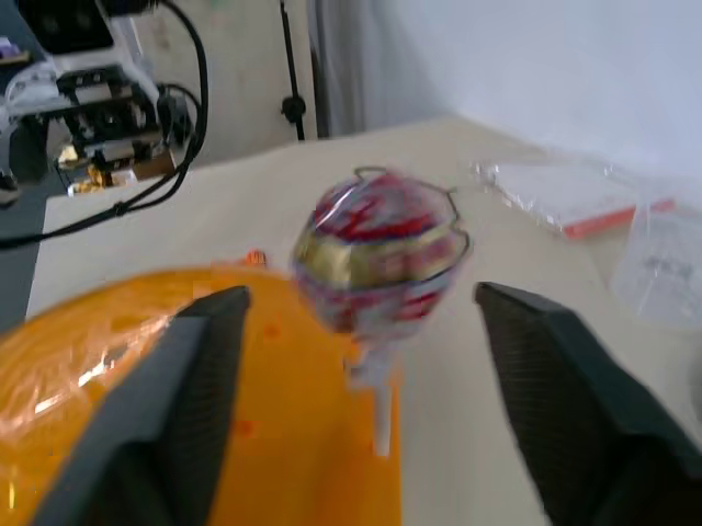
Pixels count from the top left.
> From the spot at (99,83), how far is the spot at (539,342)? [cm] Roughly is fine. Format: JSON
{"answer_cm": 29}
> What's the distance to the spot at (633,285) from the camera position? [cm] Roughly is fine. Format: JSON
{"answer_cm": 42}
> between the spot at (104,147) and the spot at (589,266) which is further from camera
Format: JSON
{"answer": "spot at (589,266)"}
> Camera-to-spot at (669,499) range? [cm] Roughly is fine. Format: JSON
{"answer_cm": 6}
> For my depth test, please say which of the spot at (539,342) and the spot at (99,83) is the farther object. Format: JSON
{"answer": "spot at (99,83)"}
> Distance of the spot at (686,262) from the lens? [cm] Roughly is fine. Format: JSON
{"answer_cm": 42}
